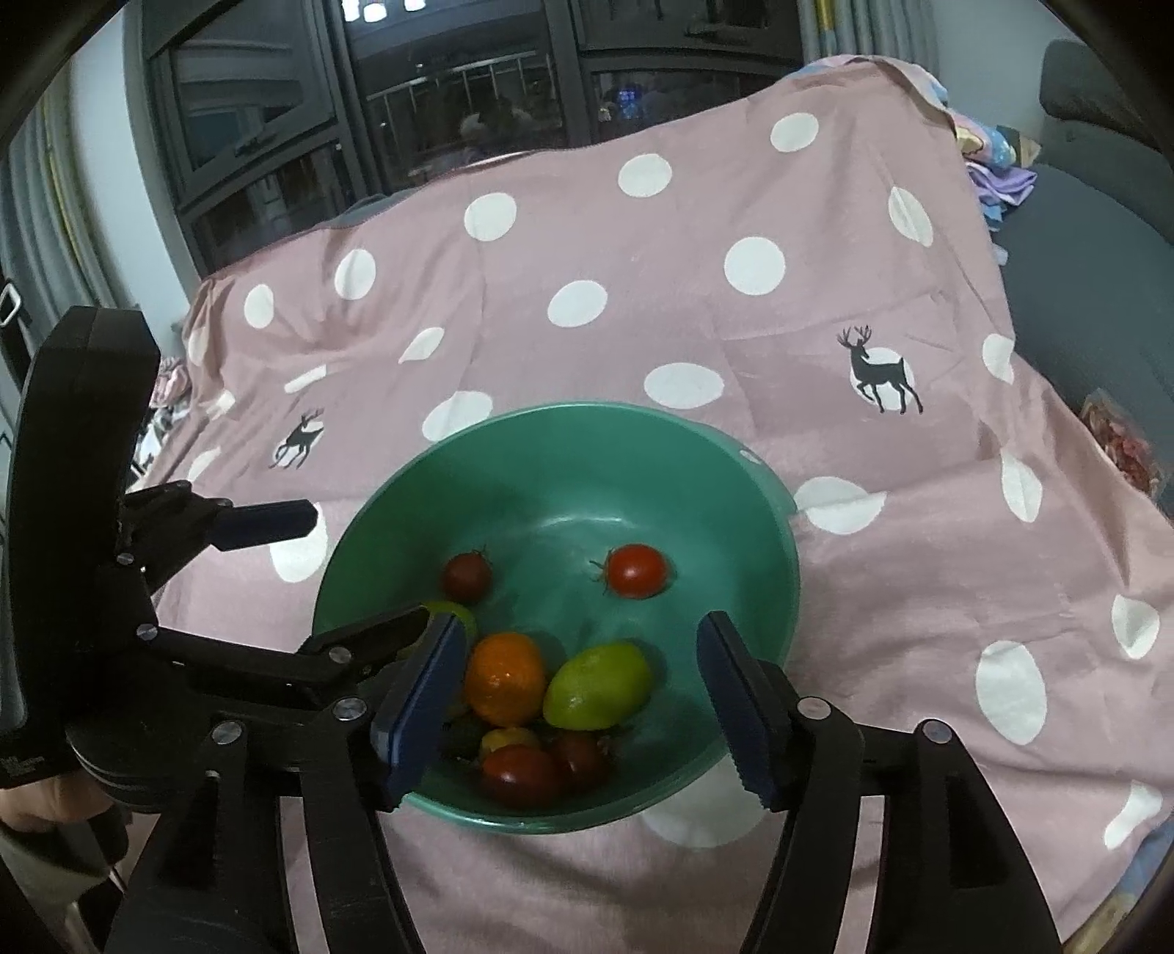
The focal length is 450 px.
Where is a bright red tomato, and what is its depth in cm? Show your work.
Location: (636, 571)
Edges: (602, 571), (671, 571)
Size in the image = 671 − 602 = 69 px
Actual size ≈ 3.6 cm
Depth = focal length × actual size / size in the image = 450 × 3.6 / 69 = 23.5 cm
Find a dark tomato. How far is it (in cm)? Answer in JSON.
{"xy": [465, 577], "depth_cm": 24.5}
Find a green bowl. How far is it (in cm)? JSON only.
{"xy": [763, 514], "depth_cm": 17.8}
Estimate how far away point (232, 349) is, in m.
0.543
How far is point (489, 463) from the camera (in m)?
0.254
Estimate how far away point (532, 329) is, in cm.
47.1
